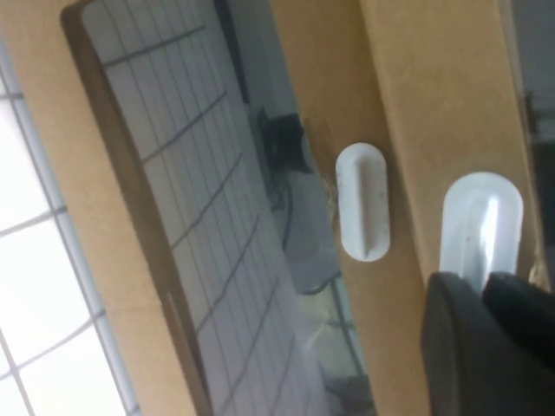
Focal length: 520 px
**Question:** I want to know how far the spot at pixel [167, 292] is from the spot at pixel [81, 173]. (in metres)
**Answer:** 0.059 metres

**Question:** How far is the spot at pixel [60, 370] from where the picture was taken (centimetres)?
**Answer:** 20.6 centimetres

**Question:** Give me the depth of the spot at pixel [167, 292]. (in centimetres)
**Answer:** 21.4 centimetres

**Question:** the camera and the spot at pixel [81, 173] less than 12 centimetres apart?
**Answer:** no

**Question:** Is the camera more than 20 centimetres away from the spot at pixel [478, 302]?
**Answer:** no

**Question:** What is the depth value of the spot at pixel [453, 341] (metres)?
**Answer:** 0.093 metres

